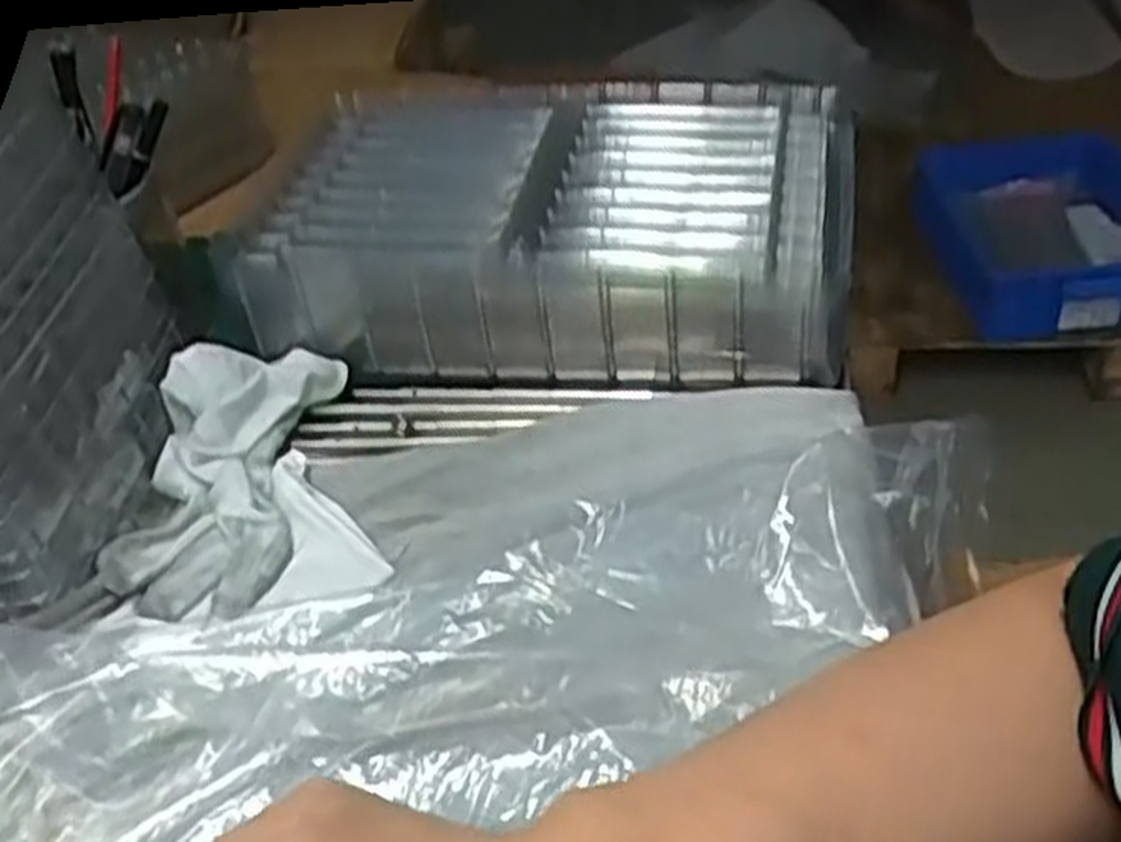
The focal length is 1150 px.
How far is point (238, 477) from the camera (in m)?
0.459
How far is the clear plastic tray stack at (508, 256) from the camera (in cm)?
59.3
